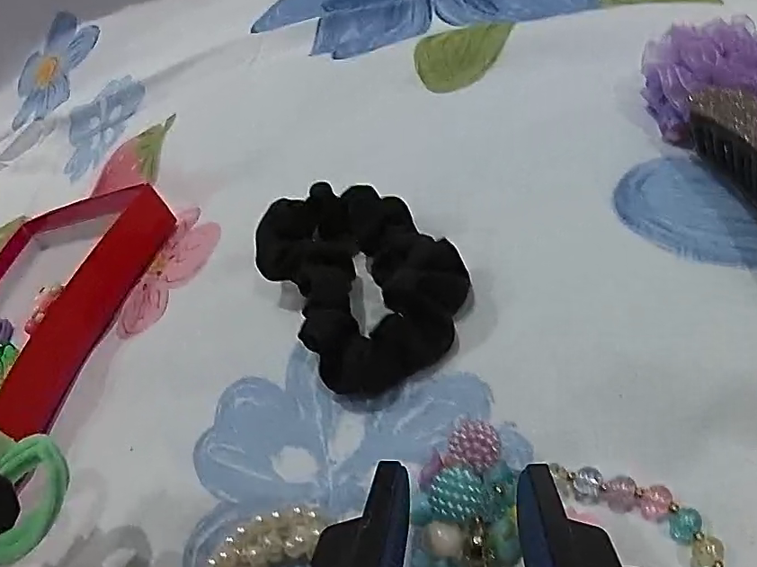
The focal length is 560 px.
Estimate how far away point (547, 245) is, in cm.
18.3
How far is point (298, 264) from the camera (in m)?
0.18
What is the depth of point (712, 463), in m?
0.13
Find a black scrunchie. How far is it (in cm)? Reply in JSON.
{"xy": [308, 243], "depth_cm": 18.7}
